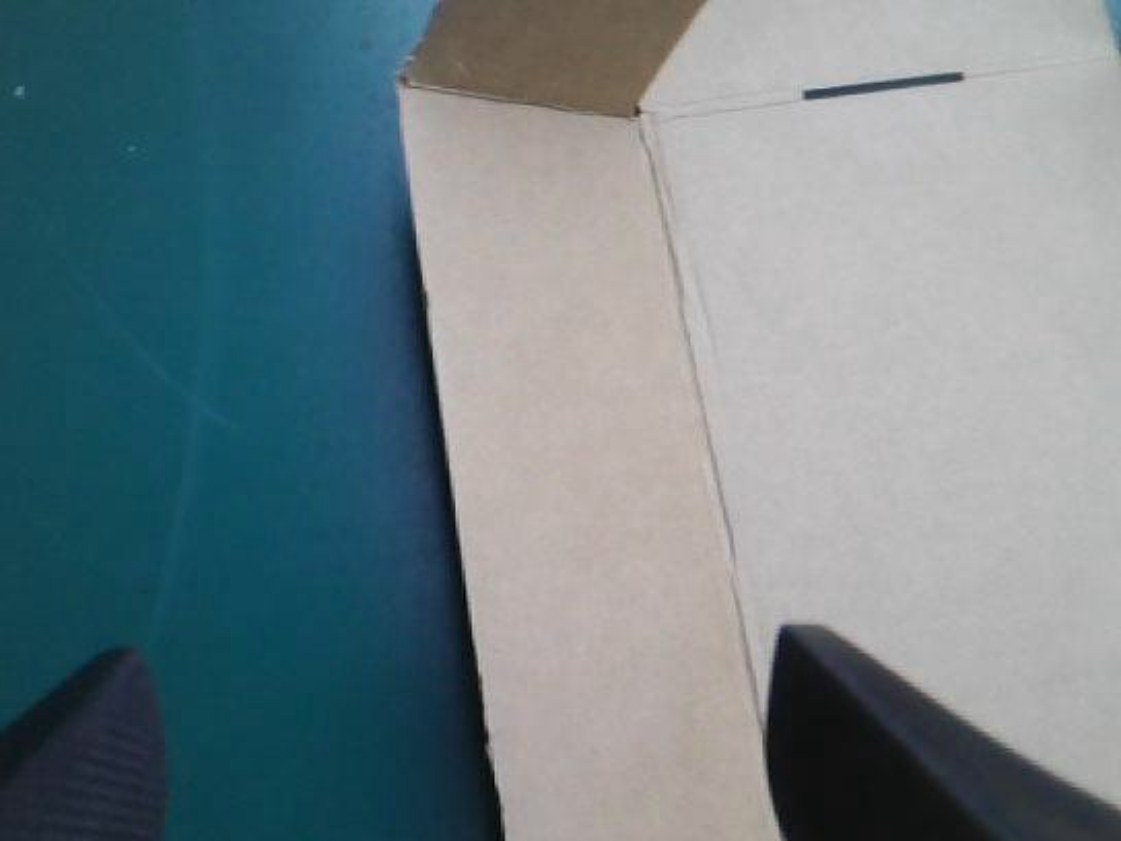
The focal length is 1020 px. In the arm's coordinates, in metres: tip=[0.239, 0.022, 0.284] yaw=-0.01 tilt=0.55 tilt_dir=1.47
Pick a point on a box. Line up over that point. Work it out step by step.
Box: pixel (771, 262)
Going straight down, the gripper lands at: (429, 663)
Gap right in the image ≈ 0.126 m
Gap up in the image ≈ 0.136 m
Image right, in the arm's axes = (cos(yaw), sin(yaw)) = (cos(-0.01), sin(-0.01)) = (1.000, -0.010)
Image up, in the arm's axes = (-sin(yaw), cos(yaw)) = (0.010, 1.000)
Move = gap right × image right + gap up × image up = 0.126 × (1.000, -0.010) + 0.136 × (0.010, 1.000) = (0.127, 0.135) m
Goal = tip + move = (0.239, 0.022) + (0.127, 0.135) = (0.366, 0.157) m
Length of the move = √(0.127² + 0.135²) = 0.185 m
Lined up already (within 0.02 m)? 0.185 ≥ 0.02, so no
